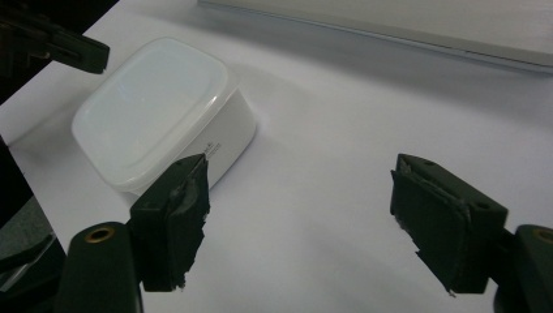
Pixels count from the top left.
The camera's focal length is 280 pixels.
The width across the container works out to 0.109 m.
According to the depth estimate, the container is 0.197 m from the camera.
